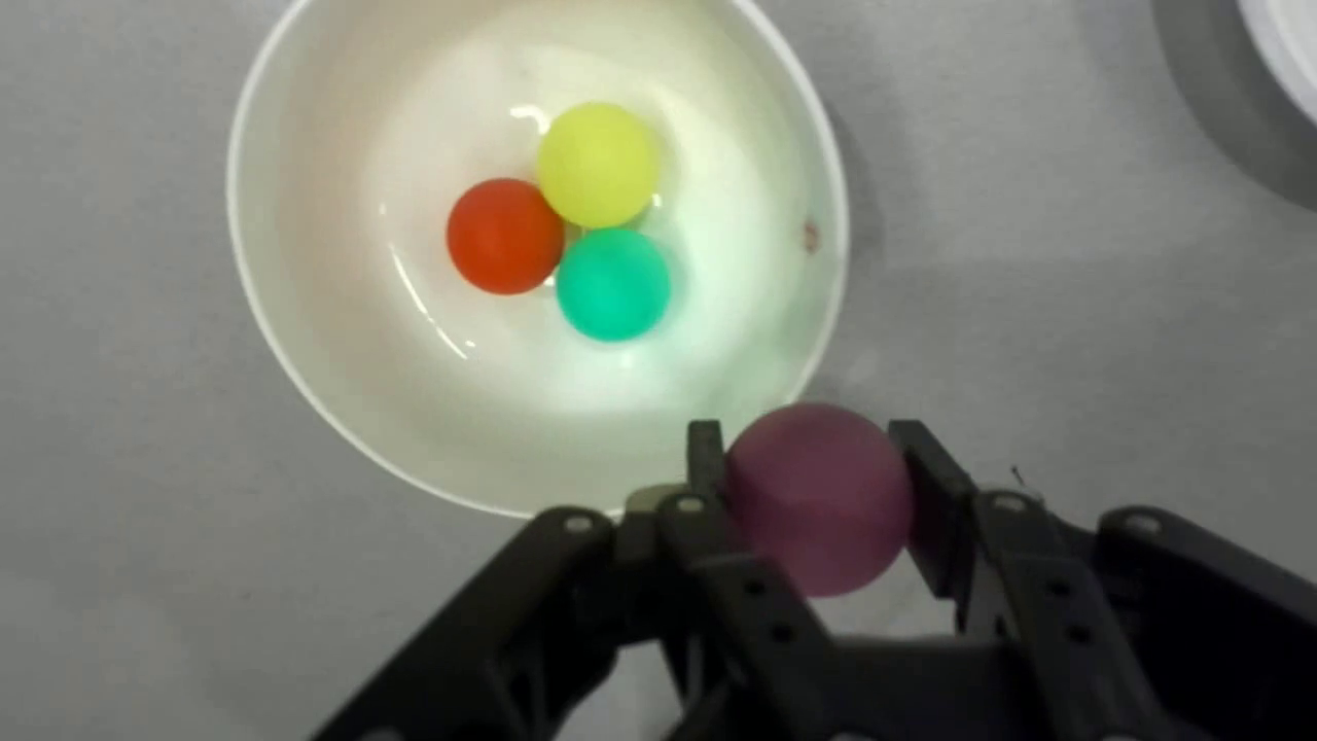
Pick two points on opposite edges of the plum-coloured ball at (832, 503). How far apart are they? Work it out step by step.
Physical size ≈ 3.8 cm
Endpoints: (753, 425), (892, 563)
Size in pixels = √((892 − 753)² + (563 − 425)²) = 196 px
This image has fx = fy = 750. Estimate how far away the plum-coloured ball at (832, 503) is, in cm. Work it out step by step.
Depth = focal length × physical size / size in pixels = 750 × 3.8 / 196 = 14.5 cm
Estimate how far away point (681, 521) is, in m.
0.122
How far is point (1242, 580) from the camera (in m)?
0.104
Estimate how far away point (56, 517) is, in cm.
37.2
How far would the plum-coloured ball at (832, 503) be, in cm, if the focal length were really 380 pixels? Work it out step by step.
Depth = focal length × physical size / size in pixels = 380 × 3.8 / 196 = 7.4 cm
